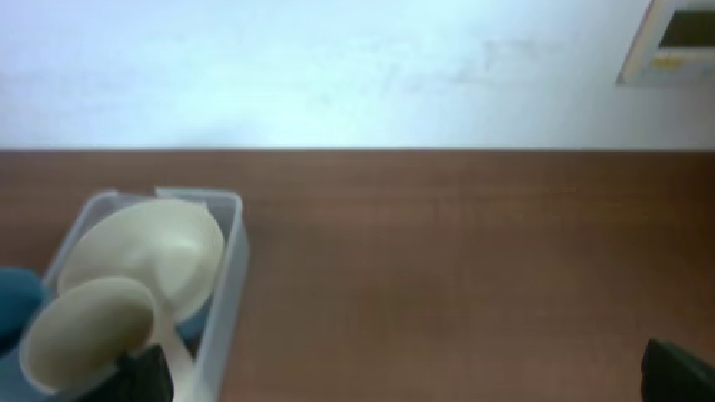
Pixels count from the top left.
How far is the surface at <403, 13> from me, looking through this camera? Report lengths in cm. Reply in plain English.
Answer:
The distance from the camera to the surface at <403, 13> is 57.1 cm.
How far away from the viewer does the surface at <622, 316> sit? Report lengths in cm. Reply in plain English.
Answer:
In camera coordinates, the surface at <622, 316> has a depth of 53.8 cm.
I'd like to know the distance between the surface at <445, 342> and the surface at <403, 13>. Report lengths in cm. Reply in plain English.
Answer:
In the real scene, the surface at <445, 342> and the surface at <403, 13> are separated by 40.2 cm, point to point.
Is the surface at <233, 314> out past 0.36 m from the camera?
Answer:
yes
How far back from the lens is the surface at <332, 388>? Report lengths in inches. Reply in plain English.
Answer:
The range from the camera to the surface at <332, 388> is 20.1 in.
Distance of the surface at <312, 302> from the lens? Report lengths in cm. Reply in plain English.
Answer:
The surface at <312, 302> sits 57.9 cm from the camera.
